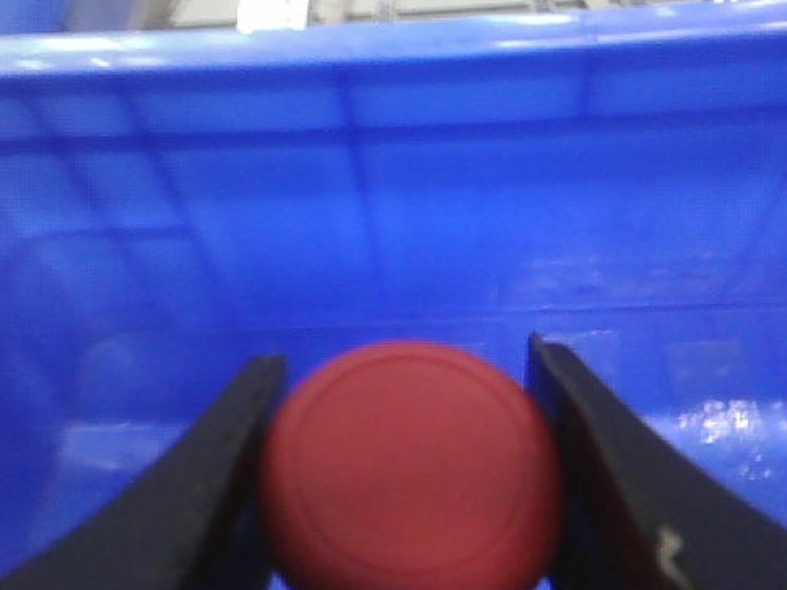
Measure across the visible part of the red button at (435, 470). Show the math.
Physical span ≈ 3.4 cm
Edge pixels: (262, 470), (558, 470)
Apparent span = 558 - 262 = 296 px
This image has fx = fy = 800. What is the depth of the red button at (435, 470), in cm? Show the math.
Distance = focal length * physical span / apparent span = 800 * 3.4 / 296 = 9.2 cm
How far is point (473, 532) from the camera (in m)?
0.088
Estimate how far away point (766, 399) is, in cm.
31.8
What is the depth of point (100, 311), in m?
0.333
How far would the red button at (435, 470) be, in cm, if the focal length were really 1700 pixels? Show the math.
Distance = focal length * physical span / apparent span = 1700 * 3.4 / 296 = 19.5 cm
